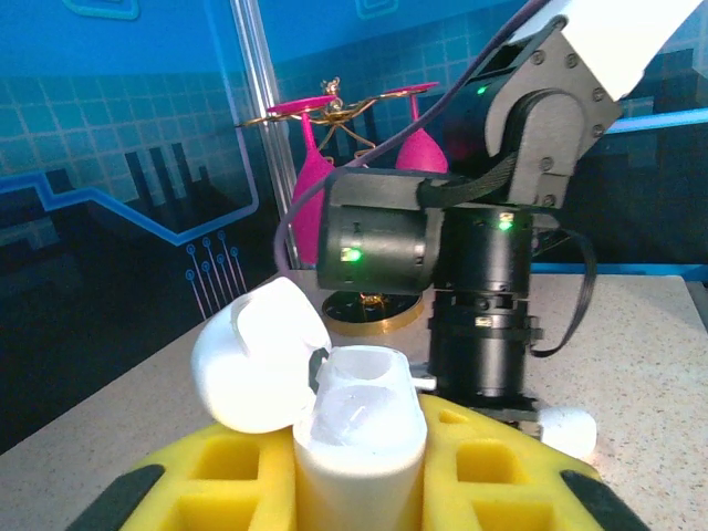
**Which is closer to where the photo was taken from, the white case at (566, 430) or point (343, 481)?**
point (343, 481)

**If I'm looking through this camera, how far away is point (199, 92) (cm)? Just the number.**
74.2

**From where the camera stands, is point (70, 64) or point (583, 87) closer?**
point (583, 87)

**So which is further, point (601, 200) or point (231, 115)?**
point (231, 115)

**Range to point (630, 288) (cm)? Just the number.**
58.6

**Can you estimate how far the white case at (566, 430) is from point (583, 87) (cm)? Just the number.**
26.1

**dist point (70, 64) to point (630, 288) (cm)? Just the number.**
80.8

